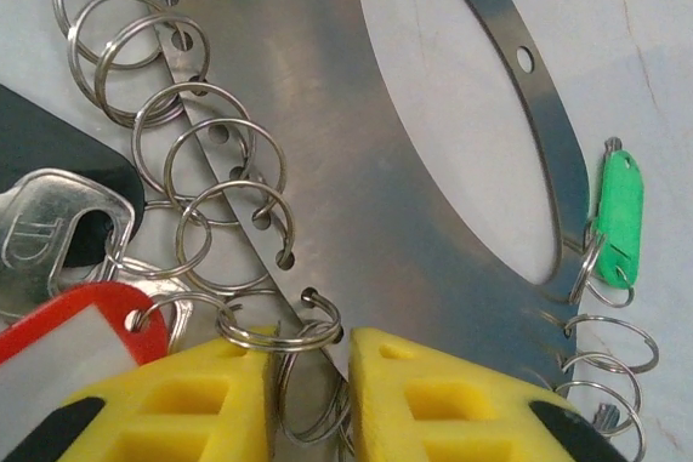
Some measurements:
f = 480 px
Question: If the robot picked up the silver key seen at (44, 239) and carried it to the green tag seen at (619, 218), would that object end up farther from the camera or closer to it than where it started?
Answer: farther

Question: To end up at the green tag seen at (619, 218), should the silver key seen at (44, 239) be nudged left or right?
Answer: right

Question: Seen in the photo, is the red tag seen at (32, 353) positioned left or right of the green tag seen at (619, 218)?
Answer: left

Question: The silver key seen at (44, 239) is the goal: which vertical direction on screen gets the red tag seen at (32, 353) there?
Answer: up

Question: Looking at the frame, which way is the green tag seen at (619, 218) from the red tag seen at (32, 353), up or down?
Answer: up

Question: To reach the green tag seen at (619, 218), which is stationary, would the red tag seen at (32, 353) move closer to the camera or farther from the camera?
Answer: farther

